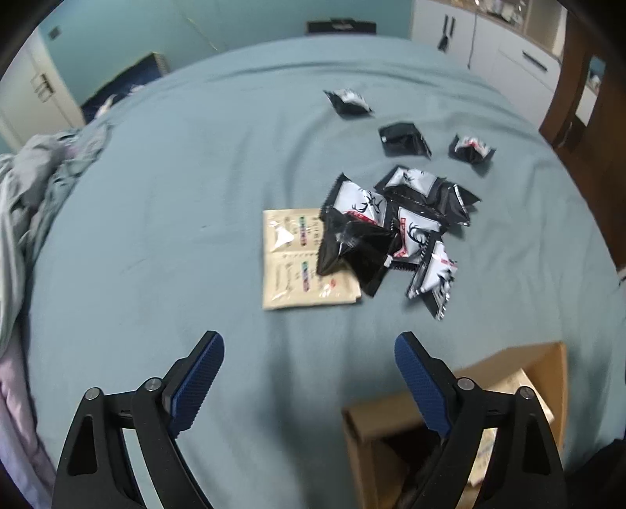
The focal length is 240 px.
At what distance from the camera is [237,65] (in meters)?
0.406

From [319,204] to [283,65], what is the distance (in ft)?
1.303

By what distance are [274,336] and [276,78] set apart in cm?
44.6

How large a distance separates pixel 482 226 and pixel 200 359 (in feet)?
0.911

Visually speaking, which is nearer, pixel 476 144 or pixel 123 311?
pixel 123 311

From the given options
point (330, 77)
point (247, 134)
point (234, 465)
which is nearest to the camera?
point (234, 465)

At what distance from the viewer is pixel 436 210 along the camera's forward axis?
0.664 ft

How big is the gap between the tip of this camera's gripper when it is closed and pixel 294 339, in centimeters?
6.0

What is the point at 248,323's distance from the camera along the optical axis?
19.1cm

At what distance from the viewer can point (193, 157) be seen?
276 millimetres

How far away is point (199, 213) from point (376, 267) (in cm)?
18.7

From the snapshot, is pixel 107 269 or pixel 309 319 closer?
pixel 309 319

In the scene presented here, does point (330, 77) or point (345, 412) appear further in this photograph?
point (330, 77)

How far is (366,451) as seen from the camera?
0.305 feet

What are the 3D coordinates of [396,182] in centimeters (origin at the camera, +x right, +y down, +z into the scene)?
(8.6, -8.4, 21.9)

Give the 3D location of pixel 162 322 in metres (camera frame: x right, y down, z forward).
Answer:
(-0.139, 0.052, 0.193)

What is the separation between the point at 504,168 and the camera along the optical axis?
24.5 centimetres

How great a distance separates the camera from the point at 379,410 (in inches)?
5.29

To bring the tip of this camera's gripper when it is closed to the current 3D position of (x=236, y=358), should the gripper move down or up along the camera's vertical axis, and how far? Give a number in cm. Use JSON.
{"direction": "down", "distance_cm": 3.9}

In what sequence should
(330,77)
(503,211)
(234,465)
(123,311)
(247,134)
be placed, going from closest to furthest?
(234,465) < (123,311) < (503,211) < (247,134) < (330,77)

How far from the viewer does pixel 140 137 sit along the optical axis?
1.069 ft

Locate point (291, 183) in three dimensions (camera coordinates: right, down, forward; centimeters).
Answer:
(-2.0, -8.7, 24.2)

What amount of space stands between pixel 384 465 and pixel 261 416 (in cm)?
10.9

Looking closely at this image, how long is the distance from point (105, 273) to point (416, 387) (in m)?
0.325

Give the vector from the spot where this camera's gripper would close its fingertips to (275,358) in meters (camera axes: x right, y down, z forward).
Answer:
(-0.027, 0.037, 0.049)

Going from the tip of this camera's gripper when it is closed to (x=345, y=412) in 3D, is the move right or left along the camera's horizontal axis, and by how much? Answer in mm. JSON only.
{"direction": "right", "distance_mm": 27}

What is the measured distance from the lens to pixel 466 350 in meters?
0.171
